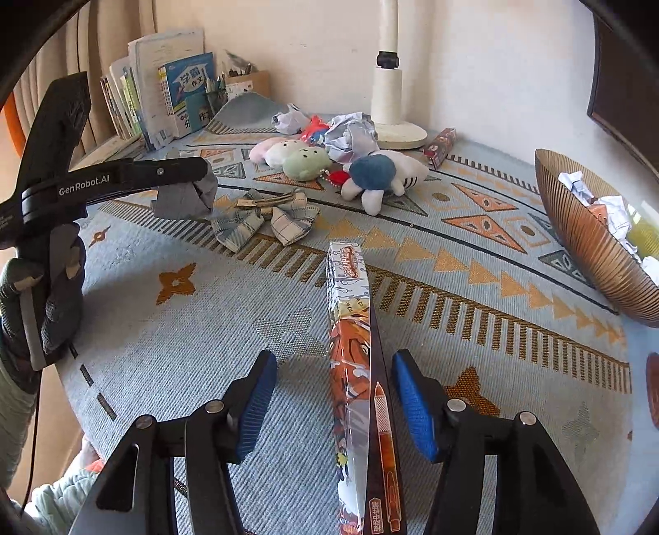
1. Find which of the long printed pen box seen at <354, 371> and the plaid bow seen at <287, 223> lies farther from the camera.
plaid bow
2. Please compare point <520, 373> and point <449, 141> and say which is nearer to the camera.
point <520, 373>
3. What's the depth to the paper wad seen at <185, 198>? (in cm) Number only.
15.8
